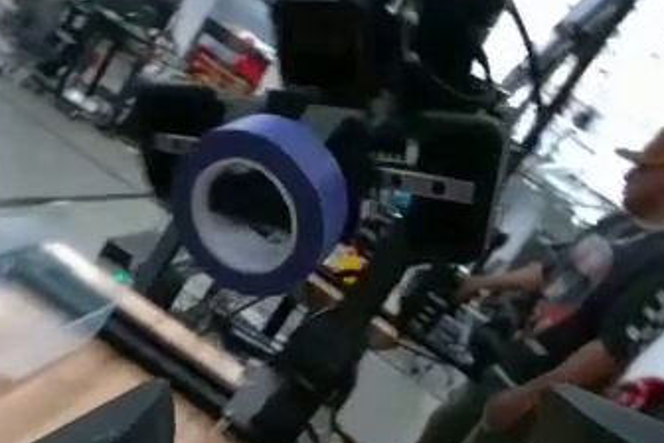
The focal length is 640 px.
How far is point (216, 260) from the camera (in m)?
0.241
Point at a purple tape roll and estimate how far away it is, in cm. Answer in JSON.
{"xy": [267, 145], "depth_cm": 21.4}
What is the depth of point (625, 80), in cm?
411.4
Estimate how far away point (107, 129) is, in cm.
515.9
